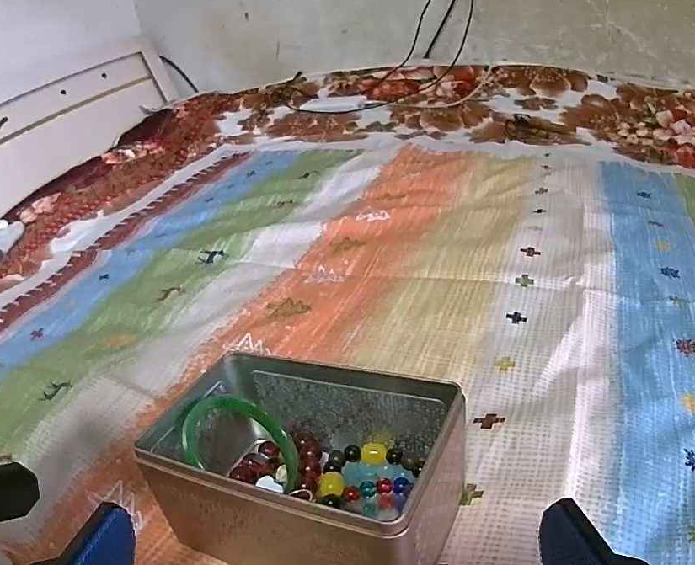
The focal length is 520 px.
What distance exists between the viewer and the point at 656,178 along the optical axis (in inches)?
25.77

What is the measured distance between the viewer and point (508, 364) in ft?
1.16

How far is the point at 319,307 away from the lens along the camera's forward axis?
0.45 metres

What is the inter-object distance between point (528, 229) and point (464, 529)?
373 mm

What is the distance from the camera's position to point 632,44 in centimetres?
92.6

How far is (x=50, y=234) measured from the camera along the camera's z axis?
0.77 m

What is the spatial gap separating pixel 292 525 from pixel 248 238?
450 mm

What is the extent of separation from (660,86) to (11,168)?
1.41 m

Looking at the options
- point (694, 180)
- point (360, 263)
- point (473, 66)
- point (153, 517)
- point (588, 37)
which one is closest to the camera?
point (153, 517)

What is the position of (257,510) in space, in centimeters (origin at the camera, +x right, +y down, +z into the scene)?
(-3.7, 9.2, 19.5)

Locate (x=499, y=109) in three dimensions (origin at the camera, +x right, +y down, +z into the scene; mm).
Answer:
(296, -350, 956)

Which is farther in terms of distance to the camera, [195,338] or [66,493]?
[195,338]

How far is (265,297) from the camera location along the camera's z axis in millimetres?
480

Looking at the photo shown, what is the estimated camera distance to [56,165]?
3.498ft

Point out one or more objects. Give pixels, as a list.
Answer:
- green bangle (230, 430)

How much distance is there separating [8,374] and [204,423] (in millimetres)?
286

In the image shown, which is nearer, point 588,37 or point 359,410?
point 359,410

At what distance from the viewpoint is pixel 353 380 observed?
266 millimetres
